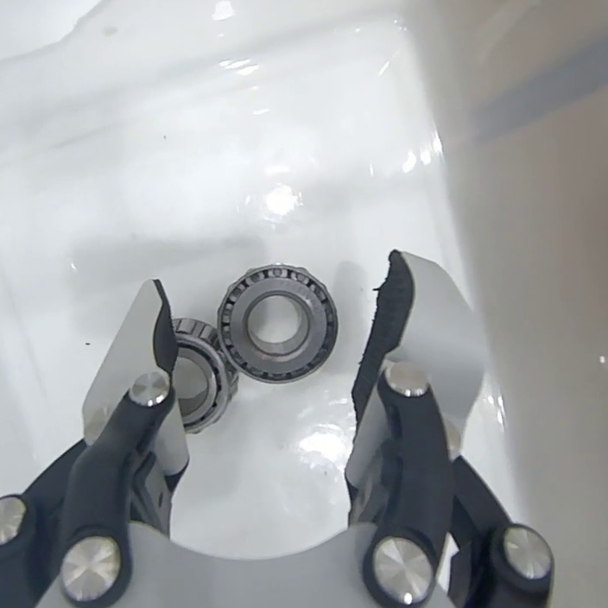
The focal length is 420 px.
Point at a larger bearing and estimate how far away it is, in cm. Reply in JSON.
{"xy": [278, 326], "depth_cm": 13.8}
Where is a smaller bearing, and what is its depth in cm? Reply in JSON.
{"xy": [194, 374], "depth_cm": 13.0}
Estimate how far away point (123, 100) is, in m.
0.136
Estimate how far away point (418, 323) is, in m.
0.094
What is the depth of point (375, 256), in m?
0.144
